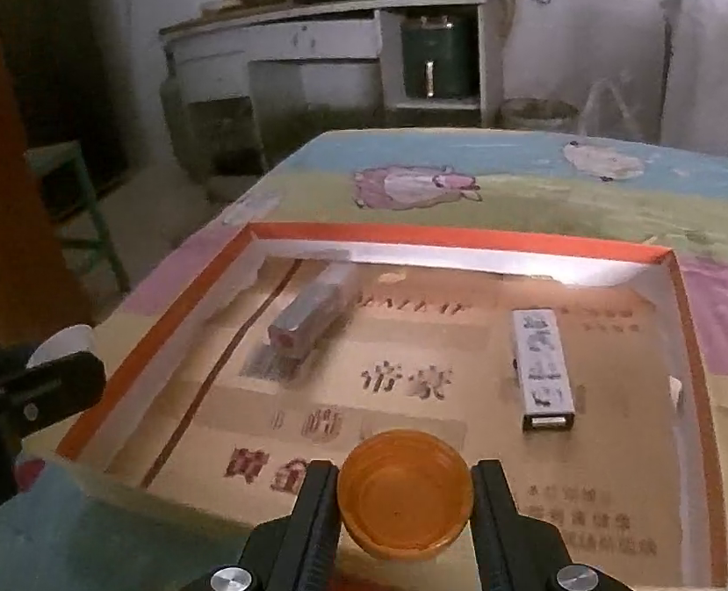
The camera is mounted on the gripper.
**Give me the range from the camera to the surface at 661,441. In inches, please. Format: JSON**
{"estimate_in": 8.8}

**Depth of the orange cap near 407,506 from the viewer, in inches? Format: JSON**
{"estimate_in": 4.5}

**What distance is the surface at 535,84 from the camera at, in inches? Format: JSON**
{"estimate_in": 74.9}

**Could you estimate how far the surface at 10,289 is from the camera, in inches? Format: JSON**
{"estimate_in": 12.3}

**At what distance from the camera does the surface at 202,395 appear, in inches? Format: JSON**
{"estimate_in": 11.7}

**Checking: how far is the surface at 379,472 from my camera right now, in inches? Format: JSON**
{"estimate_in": 4.6}

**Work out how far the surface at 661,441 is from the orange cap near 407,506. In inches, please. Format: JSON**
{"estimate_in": 6.9}

